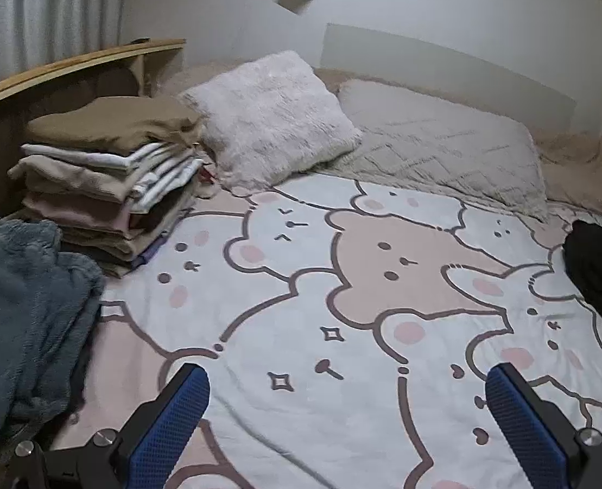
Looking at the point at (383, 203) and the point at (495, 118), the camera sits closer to the point at (383, 203).
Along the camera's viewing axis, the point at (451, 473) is 26.1 centimetres out.
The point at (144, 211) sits 45.7 centimetres from the camera.
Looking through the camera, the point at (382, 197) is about 77.6 centimetres away.
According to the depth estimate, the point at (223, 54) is 116.0 centimetres from the camera.
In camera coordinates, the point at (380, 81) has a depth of 112.3 centimetres.
